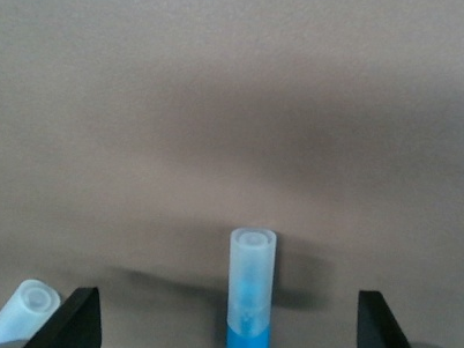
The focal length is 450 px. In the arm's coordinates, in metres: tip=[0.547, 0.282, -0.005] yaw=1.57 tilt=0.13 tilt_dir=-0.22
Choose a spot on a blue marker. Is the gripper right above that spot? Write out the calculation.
Blue marker: at (252, 244)
Where the gripper would land: (234, 302)
Error right in the image ~ 0.008 m
Error up in the image ~ 0.026 m
Image right, in the arm's axes = (cos(yaw), sin(yaw)) = (cos(1.57), sin(1.57)) = (0.001, 1.000)
Image up, in the arm's axes = (-sin(yaw), cos(yaw)) = (-1.000, 0.001)
Move = error right * image right + error up * image up = 0.008 * (0.001, 1.000) + 0.026 * (-1.000, 0.001) = (-0.026, 0.008) m
Target = tip + move = (0.547, 0.282) + (-0.026, 0.008) = (0.521, 0.290) m
Length of the move = sqrt((-0.026)**2 + 0.008**2) = 0.027 m
Lined up (within 0.02 m)? 0.027 >= 0.02, so no
